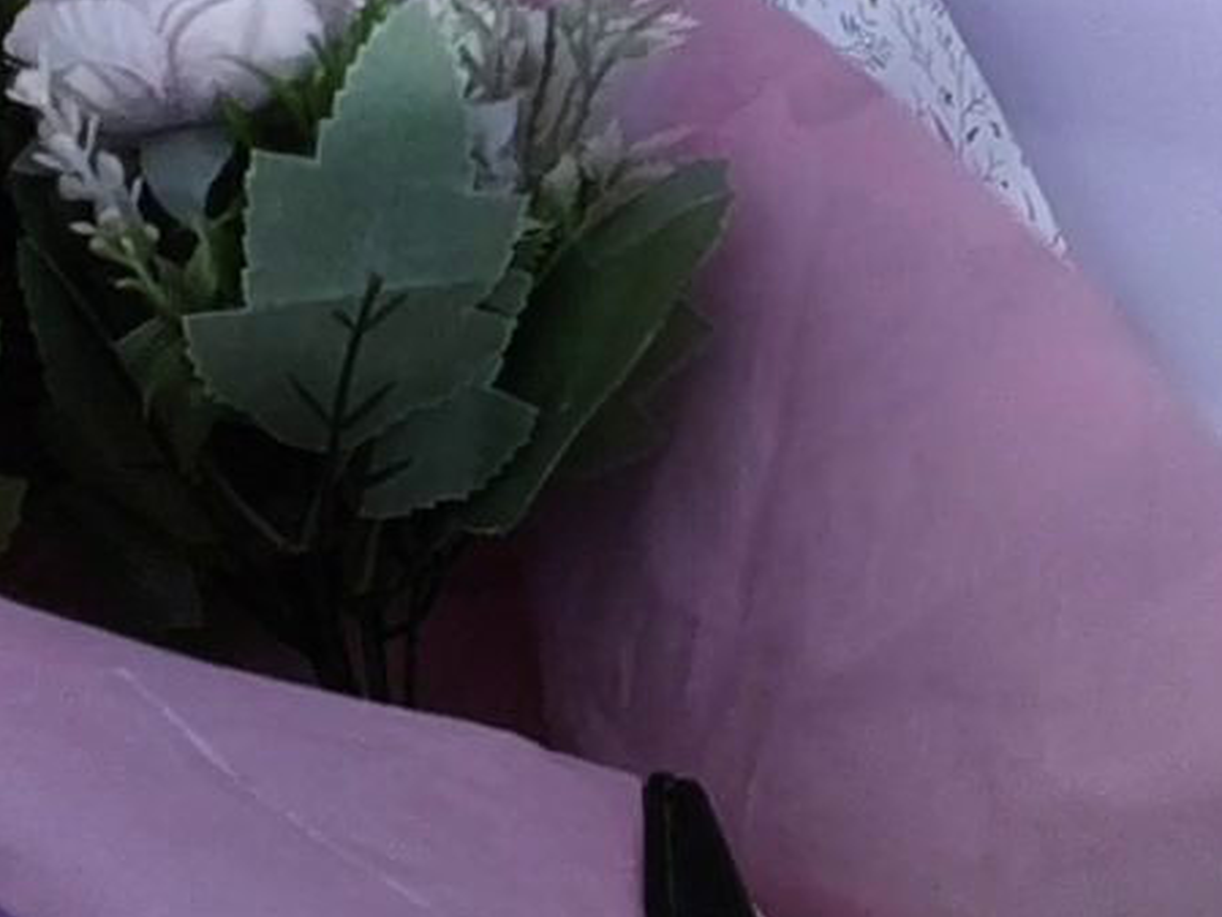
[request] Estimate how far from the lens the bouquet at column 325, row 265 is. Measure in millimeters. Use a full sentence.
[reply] The bouquet at column 325, row 265 lies at roughly 116 millimeters from the camera.
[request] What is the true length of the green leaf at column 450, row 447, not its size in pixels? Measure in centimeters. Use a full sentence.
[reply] The estimate for the length of the green leaf at column 450, row 447 is 2.9 centimeters.
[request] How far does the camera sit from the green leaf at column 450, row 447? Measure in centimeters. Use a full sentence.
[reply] Looking through the camera, the green leaf at column 450, row 447 is about 13.6 centimeters away.
